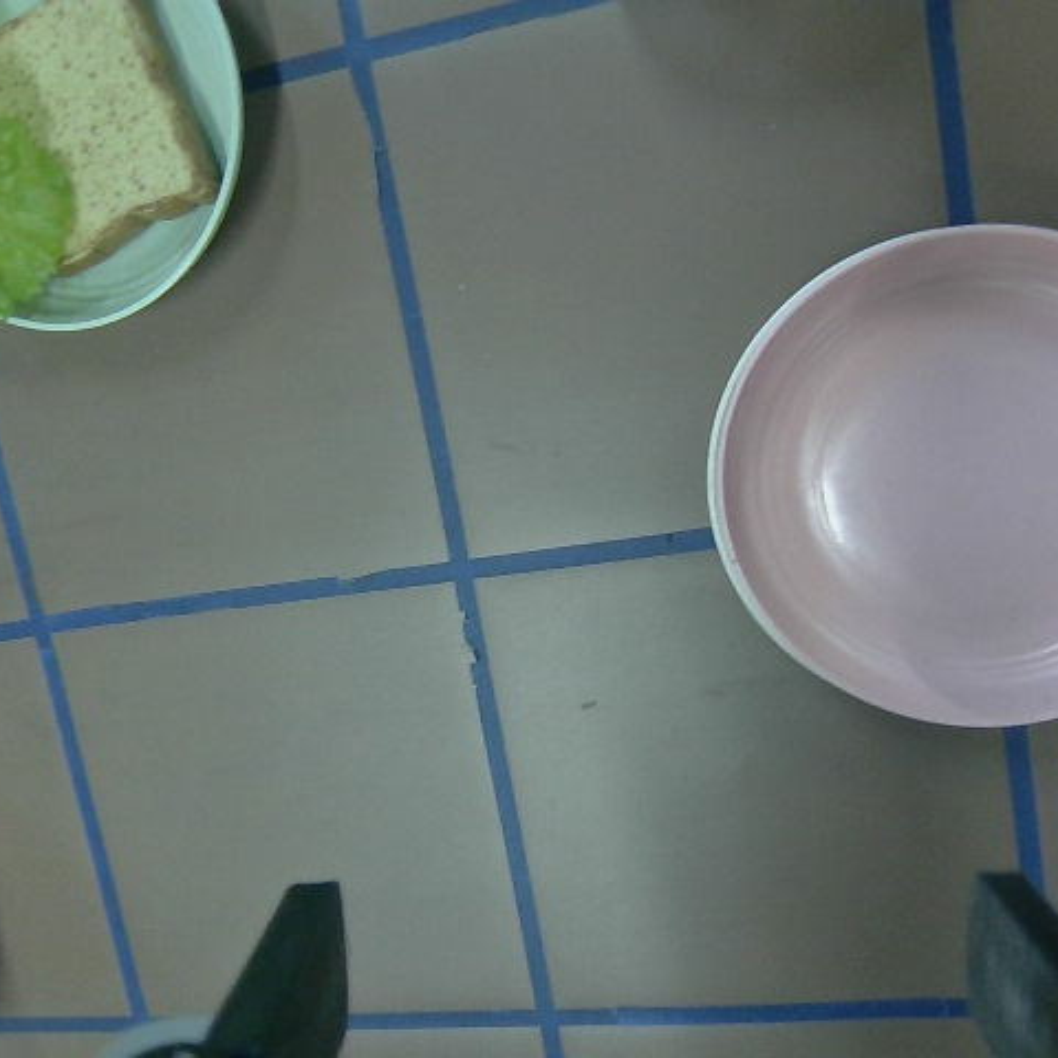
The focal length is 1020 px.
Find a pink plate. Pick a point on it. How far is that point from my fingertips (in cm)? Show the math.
Where the fingertips would meet: at (649, 899), depth ≈ 16.0 cm
Pink plate: at (920, 435), depth ≈ 43.1 cm
Forward = object depth - fingertip depth = 43.1 - 16.0 = 27.1 cm
Right of the fingertips ≈ 13.5 cm
Down from the fingertips ≈ -9.9 cm
Distance = √(forward² + right² + down²) = √(27.1² + 13.5² + (-9.9)²) = 31.9 cm
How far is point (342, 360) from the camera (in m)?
0.486
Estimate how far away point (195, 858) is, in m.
0.554
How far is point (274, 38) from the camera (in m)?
0.465
